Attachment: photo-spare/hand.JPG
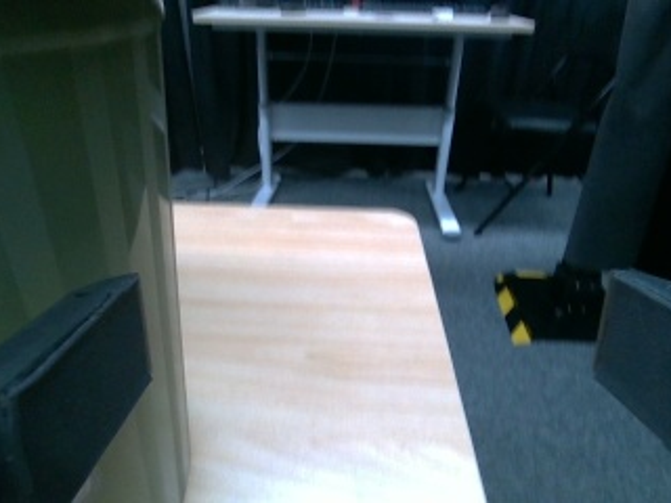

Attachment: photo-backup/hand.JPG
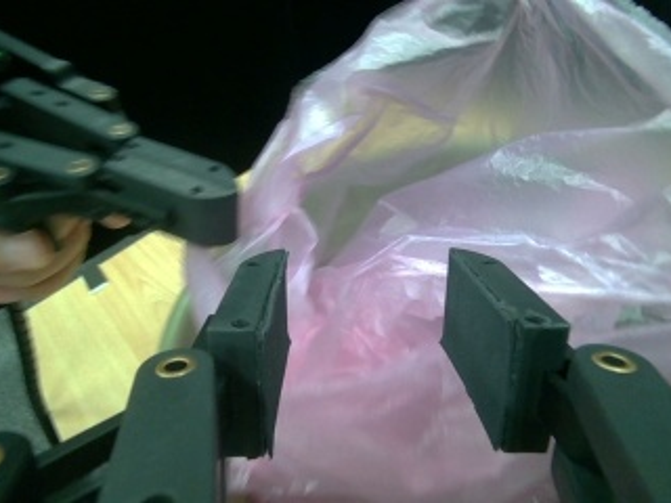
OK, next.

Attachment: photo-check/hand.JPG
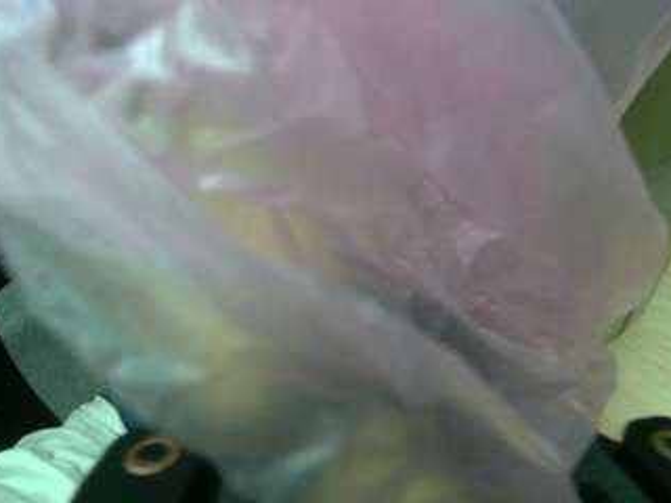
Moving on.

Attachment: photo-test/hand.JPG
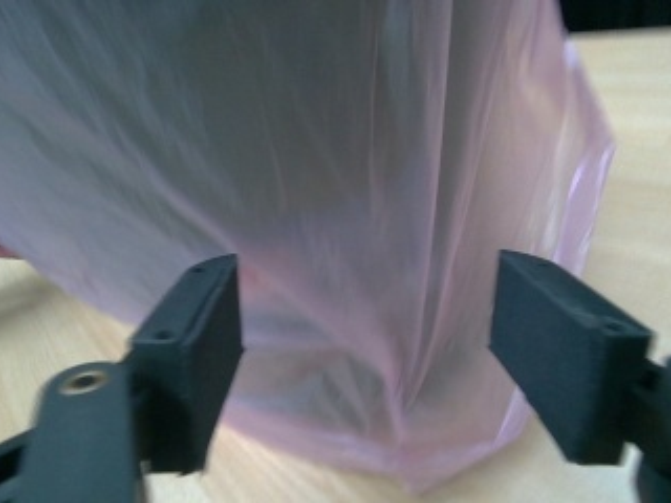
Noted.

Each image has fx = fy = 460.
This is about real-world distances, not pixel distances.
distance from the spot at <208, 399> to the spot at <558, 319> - 0.061 m
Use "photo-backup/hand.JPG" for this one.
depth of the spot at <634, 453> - 0.051 m
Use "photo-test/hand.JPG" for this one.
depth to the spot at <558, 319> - 0.078 m
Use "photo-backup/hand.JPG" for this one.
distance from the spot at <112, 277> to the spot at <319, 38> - 1.193 m
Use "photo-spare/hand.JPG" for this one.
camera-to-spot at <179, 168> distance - 2.196 m
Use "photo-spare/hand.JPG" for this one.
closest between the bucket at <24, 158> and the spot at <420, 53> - the bucket at <24, 158>
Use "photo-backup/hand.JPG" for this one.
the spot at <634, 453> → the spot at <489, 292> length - 0.036 m
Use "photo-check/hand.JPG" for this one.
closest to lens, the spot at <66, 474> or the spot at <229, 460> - the spot at <229, 460>
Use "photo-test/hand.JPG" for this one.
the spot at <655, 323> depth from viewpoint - 0.200 m
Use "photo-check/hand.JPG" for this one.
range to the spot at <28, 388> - 0.497 m
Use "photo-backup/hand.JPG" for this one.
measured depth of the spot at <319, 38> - 1.450 m
